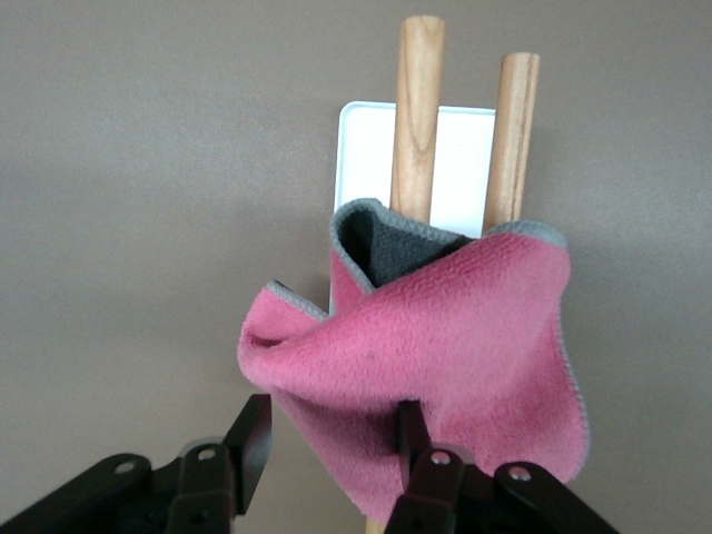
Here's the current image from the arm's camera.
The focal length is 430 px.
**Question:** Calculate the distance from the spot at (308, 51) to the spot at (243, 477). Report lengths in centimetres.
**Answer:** 24.0 cm

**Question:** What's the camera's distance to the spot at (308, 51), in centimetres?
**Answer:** 26.4 cm

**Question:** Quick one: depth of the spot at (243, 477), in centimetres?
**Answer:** 12.5 cm

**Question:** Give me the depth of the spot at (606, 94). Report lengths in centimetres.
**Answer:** 26.6 cm

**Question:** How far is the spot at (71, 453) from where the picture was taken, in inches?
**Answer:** 12.1 in

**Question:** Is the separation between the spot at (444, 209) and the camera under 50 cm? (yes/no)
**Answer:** yes

